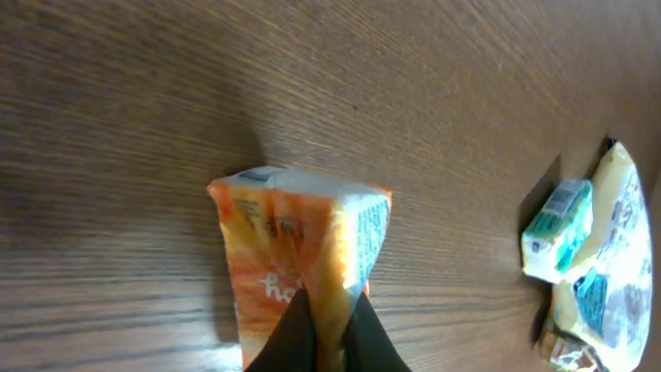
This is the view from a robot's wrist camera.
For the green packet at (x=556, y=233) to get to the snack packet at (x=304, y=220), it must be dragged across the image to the left.
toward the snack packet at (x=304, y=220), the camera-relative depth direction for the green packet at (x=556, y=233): closer
